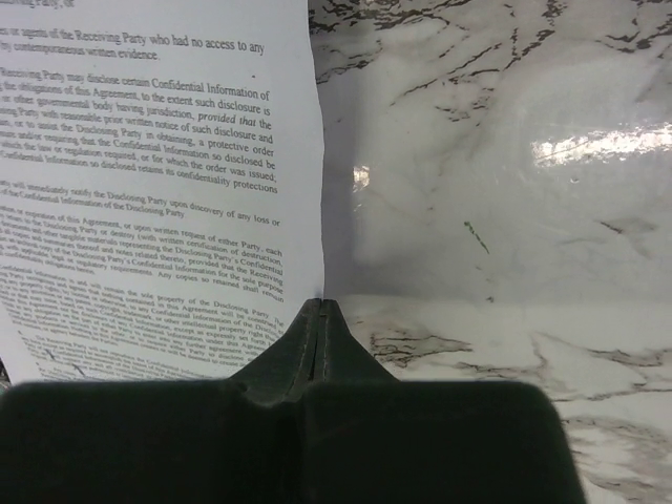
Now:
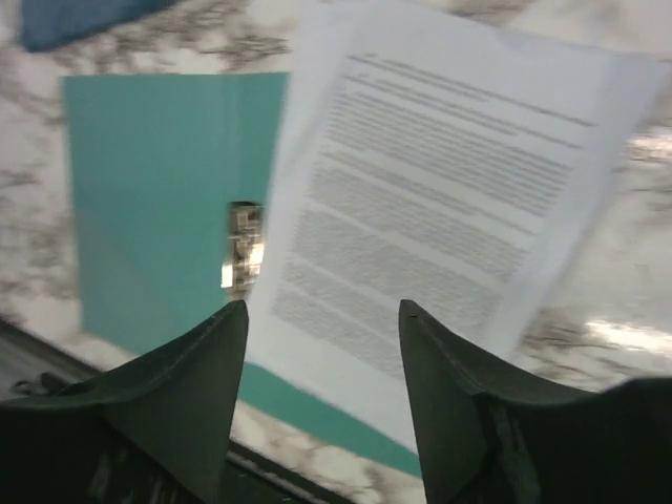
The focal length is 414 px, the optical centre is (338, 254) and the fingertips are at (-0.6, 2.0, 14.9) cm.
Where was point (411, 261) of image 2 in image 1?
[148, 304]
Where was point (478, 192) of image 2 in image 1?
[168, 177]
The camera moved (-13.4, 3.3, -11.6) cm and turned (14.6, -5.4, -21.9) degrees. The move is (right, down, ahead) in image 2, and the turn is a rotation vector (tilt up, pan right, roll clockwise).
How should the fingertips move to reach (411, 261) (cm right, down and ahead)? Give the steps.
Match in image 1: (148, 304)
Lens distortion: small
Corrected for the turn = (148, 304) rotated by (-14.6, 5.4, 21.9) degrees = (161, 340)
Shift in x = 161 - 411 = -250 px
Pixels from centre = 161 - 338 = -177 px
Depth = (focal length · move right - pixels from centre · move ahead) / shift = (414 · (-13.4) - (-177) · (-11.6)) / (-250) = (-5547.6 - 2053.2) / (-250) = -7600.8 / (-250) = 30.4 cm
Right of the camera = (x - centre x) · depth / focal length = (411 - 338) · 30.4 / 414 = 5.4 cm
Down from the camera = (y - centre y) · depth / focal length = (261 - 254) · 30.4 / 414 = 0.5 cm
From the fingertips = (right, down, depth) - fingertips = (5.4, 0.5, 30.4) - (-0.6, 2.0, 14.9) = (6.0, -1.5, 15.5) cm
Between the fingers? no
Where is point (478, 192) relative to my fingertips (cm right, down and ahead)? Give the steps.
Match in image 1: (168, 177)
Lens distortion: small
Corrected for the turn = (168, 177) rotated by (-14.6, 5.4, 21.9) degrees = (235, 235)
Shift in x = 235 - 478 = -243 px
Pixels from centre = 235 - 338 = -103 px
Depth = (focal length · move right - pixels from centre · move ahead) / shift = (414 · (-13.4) - (-103) · (-11.6)) / (-243) = (-5547.6 - 1194.8) / (-243) = -6742.4 / (-243) = 27.7 cm
Right of the camera = (x - centre x) · depth / focal length = (478 - 338) · 27.7 / 414 = 9.4 cm
Down from the camera = (y - centre y) · depth / focal length = (192 - 254) · 27.7 / 414 = -4.1 cm
From the fingertips = (right, down, depth) - fingertips = (9.4, -4.1, 27.7) - (-0.6, 2.0, 14.9) = (10.0, -6.1, 12.8) cm
Between the fingers? no
